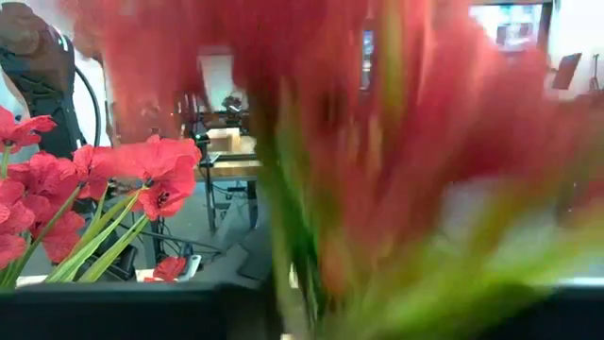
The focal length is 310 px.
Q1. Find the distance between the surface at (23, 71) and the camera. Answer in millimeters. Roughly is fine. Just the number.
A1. 327

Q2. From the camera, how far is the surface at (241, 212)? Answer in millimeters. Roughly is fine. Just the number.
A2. 2620

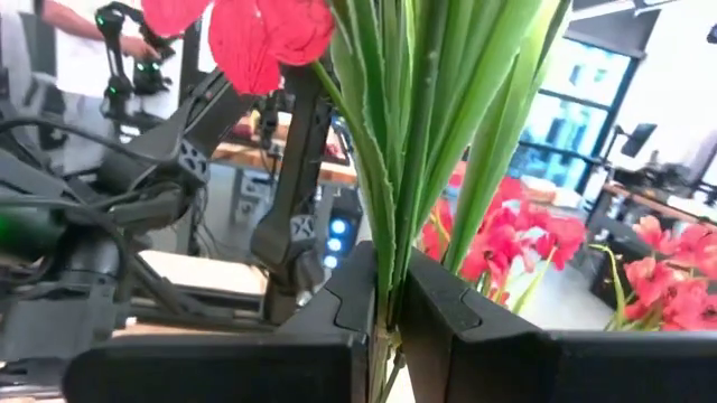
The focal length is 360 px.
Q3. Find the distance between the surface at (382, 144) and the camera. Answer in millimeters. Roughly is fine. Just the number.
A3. 85

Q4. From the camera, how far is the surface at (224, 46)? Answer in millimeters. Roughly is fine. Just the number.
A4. 91

